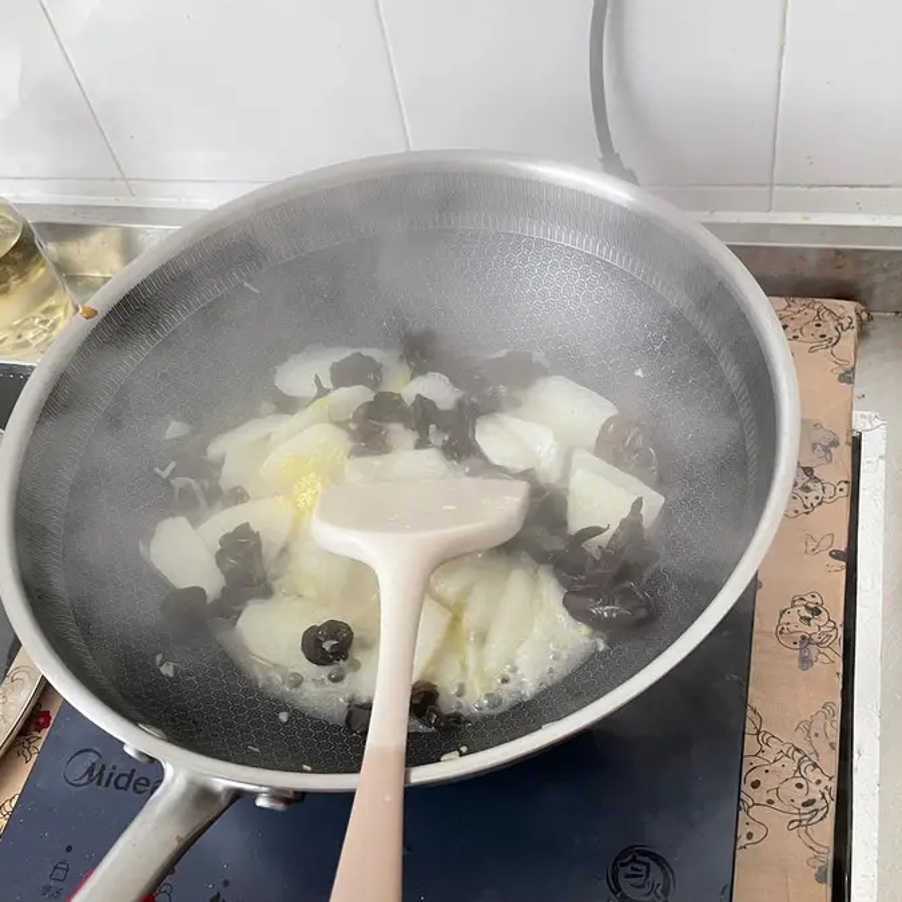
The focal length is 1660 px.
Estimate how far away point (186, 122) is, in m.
0.954
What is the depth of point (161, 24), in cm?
89.5
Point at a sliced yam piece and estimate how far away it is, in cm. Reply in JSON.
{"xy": [326, 358], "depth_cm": 88.9}
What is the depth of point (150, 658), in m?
0.801
